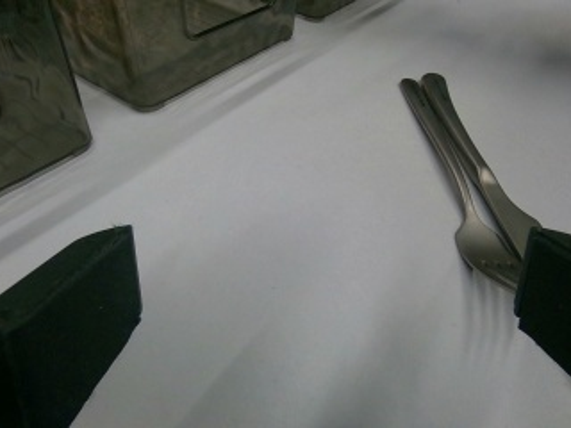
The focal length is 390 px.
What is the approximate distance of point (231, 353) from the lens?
133mm

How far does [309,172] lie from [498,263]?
0.10 metres

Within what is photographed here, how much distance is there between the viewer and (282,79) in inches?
10.14

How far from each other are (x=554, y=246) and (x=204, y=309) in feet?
0.37

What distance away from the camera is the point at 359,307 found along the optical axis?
150 millimetres

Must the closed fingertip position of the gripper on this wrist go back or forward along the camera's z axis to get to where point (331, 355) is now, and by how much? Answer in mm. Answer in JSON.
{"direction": "forward", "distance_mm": 23}

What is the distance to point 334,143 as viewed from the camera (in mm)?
217

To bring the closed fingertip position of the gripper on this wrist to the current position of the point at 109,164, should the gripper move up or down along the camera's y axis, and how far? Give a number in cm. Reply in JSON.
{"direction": "up", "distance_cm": 3.1}

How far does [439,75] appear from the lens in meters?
0.27

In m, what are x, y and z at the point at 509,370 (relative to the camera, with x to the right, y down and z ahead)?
(0.081, 0.057, 0.138)

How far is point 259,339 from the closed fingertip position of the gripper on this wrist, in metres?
0.05

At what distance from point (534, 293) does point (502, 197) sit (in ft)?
0.44

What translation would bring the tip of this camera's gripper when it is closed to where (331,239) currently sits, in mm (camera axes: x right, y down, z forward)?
(8, 4, 58)

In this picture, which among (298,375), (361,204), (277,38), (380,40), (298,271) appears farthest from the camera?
(380,40)

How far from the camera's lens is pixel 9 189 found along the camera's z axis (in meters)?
0.17

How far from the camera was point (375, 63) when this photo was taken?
286 millimetres

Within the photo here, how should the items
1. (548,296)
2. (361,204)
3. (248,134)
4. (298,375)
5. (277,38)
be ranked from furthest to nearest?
(277,38) → (248,134) → (361,204) → (298,375) → (548,296)

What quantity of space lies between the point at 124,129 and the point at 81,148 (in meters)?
0.03

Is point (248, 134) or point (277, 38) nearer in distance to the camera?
point (248, 134)

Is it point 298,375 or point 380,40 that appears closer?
point 298,375

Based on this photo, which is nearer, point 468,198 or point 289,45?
point 468,198

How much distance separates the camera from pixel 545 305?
7.5 centimetres

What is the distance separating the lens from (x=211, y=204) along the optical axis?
0.586 feet

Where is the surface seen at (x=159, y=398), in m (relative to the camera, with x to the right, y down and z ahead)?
(-0.040, 0.058, 0.122)

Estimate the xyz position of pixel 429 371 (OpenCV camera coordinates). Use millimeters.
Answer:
(51, 56, 136)

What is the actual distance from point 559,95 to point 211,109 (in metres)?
0.25

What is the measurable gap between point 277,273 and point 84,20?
162 millimetres
